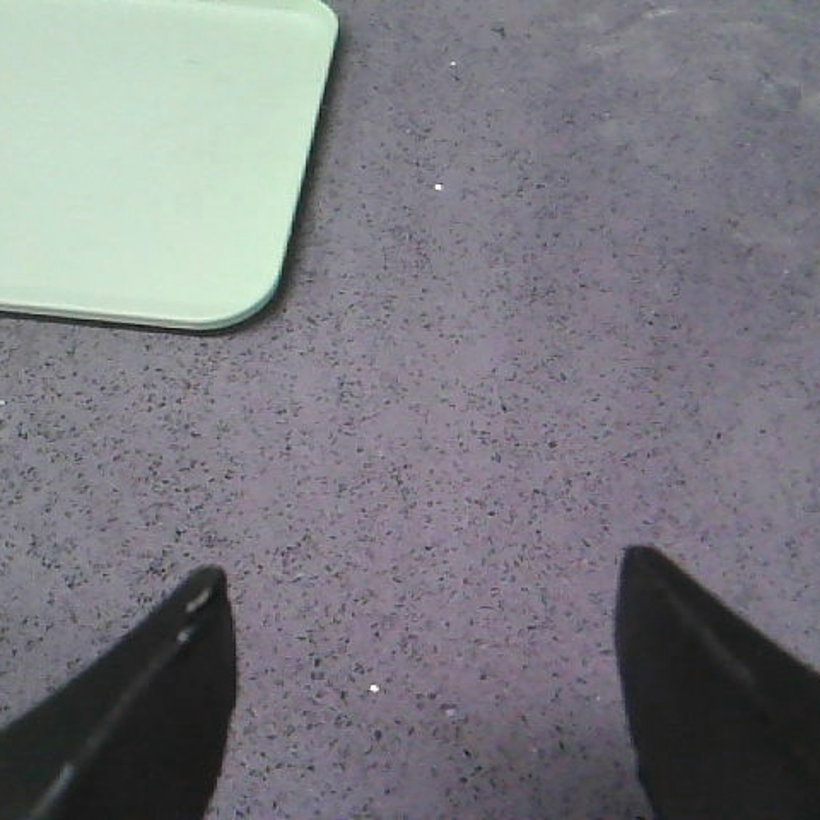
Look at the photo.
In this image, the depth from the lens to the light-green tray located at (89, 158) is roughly 44 cm.
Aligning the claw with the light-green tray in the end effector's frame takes 18 cm left and 3 cm up.
